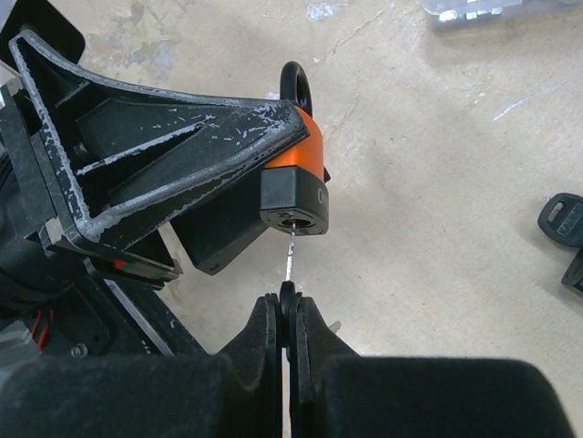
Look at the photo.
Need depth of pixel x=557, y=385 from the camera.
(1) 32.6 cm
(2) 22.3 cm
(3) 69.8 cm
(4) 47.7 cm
(2)
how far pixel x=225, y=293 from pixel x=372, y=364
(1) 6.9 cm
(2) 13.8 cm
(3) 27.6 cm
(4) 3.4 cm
(3)
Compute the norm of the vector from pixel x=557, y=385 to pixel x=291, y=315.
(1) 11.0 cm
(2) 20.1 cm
(2)
